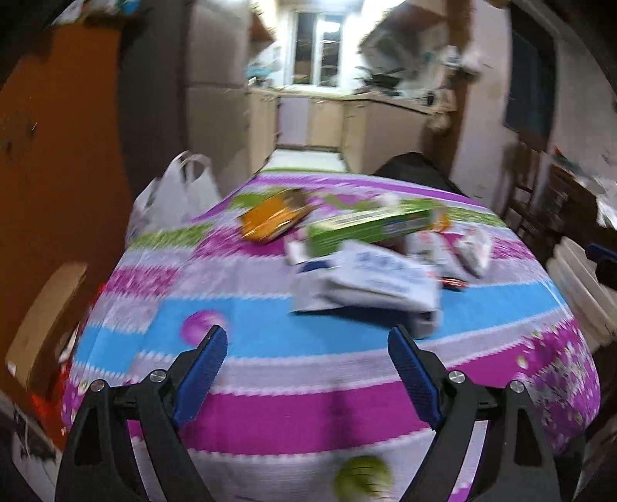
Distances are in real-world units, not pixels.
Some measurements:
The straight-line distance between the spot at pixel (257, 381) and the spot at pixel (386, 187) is 44.6 cm.
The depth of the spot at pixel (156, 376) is 6.6 cm.
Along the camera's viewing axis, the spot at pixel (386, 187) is 46.4 cm out.
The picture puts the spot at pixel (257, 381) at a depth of 15.1 cm.
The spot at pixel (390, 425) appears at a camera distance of 12.8 cm.
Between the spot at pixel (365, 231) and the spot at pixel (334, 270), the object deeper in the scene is the spot at pixel (365, 231).
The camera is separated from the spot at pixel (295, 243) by 25.3 cm.
